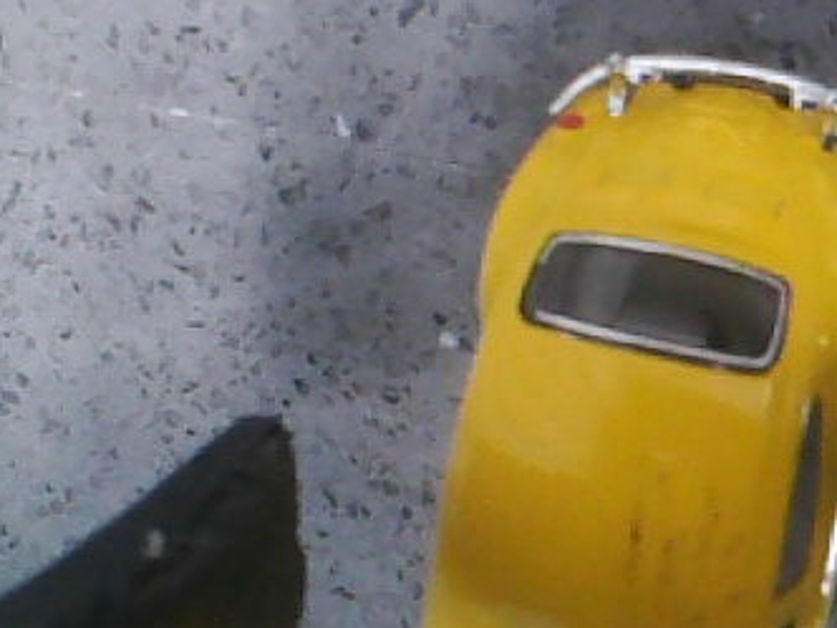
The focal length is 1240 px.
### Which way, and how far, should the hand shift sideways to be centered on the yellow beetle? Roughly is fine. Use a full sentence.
Measured sideways from the fingers, the position of the yellow beetle is 10 mm to the right.

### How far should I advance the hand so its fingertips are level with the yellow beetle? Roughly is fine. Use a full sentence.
Measured along the approach axis, the fingertips are short of the yellow beetle by 16 mm.

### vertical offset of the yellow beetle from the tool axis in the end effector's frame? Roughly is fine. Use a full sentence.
According to the wrist camera, the yellow beetle sits relative to the claw's center line at 23 mm up.

